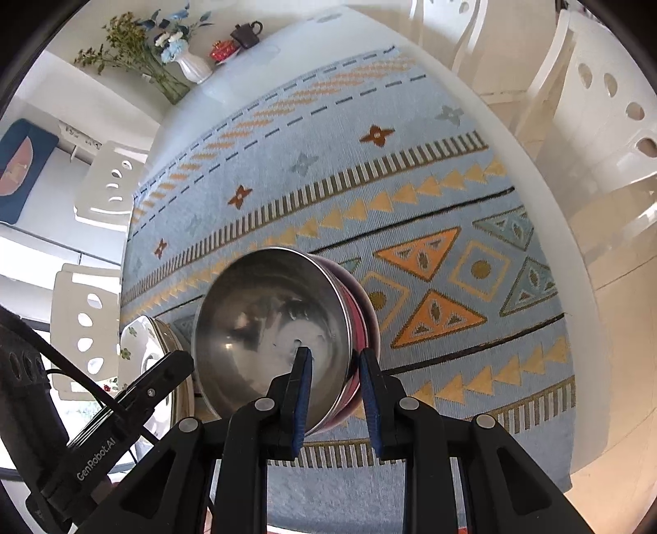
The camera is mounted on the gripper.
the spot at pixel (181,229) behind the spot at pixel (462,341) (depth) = 17.3 cm.
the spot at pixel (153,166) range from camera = 50.6 cm.
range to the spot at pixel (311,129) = 29.9 cm.
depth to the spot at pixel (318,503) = 19.8 cm.
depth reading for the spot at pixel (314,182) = 27.4 cm.
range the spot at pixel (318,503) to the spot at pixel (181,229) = 43.6 cm.
